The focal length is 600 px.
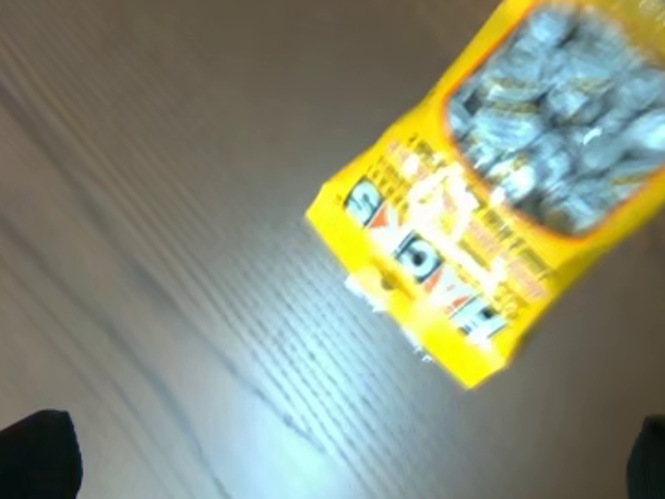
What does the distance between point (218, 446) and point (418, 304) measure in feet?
0.472

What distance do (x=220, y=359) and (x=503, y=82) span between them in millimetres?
199

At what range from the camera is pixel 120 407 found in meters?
0.350

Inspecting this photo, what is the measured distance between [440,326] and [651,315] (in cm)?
8.7

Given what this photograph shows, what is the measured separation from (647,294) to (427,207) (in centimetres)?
9.8

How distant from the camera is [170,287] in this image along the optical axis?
1.077ft

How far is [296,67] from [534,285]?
5.93 inches

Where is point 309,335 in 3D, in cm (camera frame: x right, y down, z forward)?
(-1.1, 4.3, 30.2)

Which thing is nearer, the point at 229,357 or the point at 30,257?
the point at 229,357

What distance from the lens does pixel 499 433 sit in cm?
27.4

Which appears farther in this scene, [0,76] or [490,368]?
[0,76]

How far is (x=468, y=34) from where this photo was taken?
259 mm

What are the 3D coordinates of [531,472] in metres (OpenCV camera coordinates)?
(0.090, 0.101, 0.271)

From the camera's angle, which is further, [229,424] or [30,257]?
[30,257]

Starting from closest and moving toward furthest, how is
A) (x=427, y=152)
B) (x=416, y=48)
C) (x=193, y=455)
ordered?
(x=427, y=152) < (x=416, y=48) < (x=193, y=455)

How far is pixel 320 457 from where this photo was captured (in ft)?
1.010

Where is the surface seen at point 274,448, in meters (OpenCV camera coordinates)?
(-0.030, 0.103, 0.317)

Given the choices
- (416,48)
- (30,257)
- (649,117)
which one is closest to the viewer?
(649,117)

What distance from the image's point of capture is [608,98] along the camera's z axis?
220mm

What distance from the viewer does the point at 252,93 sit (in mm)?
298

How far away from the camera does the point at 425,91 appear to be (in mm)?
268

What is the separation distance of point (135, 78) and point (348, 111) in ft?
0.401

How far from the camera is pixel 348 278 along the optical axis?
11.45 inches
